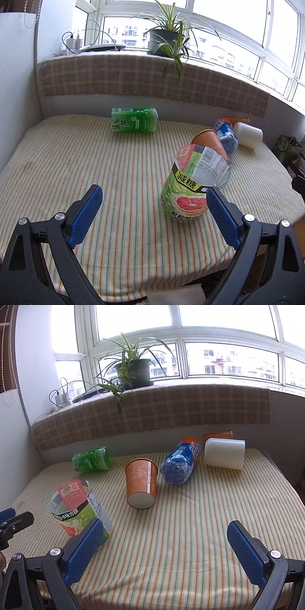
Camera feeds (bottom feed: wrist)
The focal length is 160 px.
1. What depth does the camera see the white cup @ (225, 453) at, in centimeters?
34.0 cm, roughly.
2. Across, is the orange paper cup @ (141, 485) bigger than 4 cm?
Yes.
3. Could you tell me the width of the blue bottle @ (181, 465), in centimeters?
Maybe 6.0 cm.
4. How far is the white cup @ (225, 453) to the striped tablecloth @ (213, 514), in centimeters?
15.0 cm or so.
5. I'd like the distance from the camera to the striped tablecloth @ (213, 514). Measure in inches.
Close to 10.5 in.
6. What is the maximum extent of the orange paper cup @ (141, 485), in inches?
around 4.1 in
